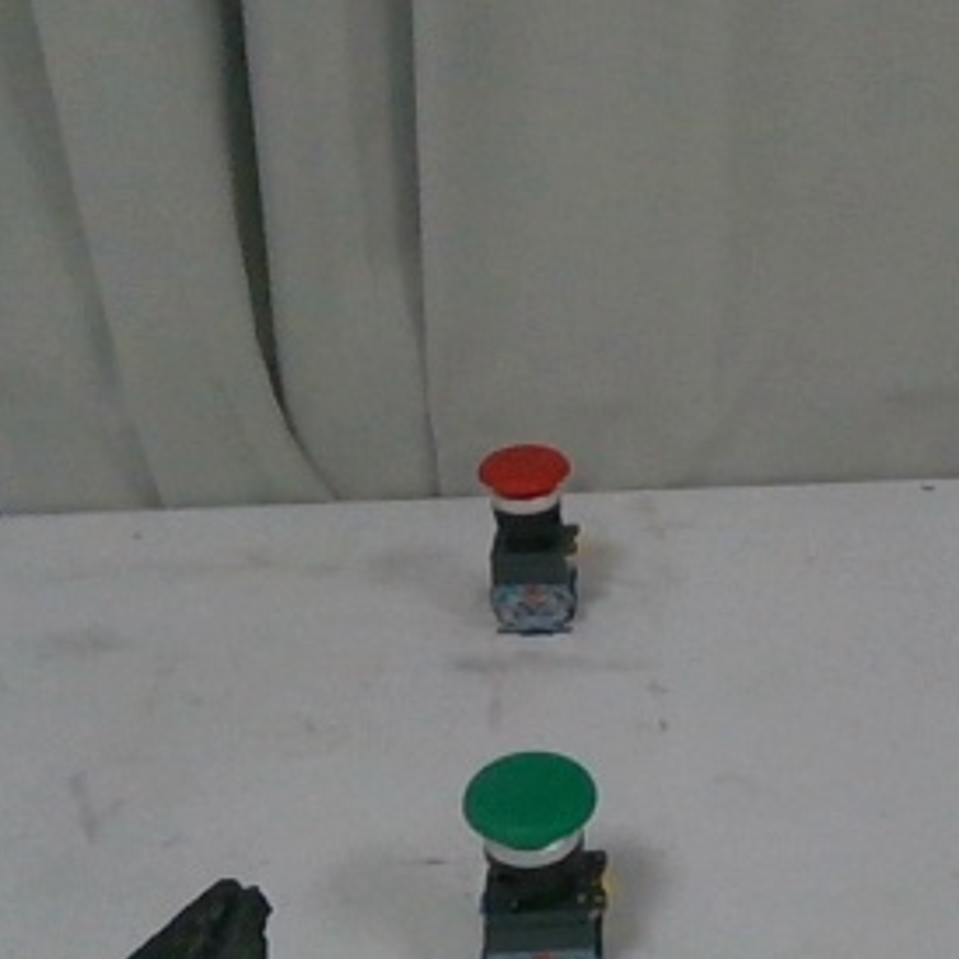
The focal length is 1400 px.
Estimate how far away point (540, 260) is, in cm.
62.7
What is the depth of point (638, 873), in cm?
47.7
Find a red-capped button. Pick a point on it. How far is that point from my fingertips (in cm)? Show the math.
Where the fingertips would meet: pixel (775, 885), depth ≈ 10.0 cm
Red-capped button: pixel (516, 470), depth ≈ 57.7 cm
Ahead = object depth - fingertip depth = 57.7 - 10.0 = 47.7 cm
Right of the fingertips ≈ -7.0 cm
Down from the fingertips ≈ -6.5 cm
Distance = sqrt(ahead^2 + right^2 + down^2) = sqrt(47.7^2 + (-7.0)^2 + (-6.5)^2) = 48.6 cm
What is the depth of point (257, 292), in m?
0.641
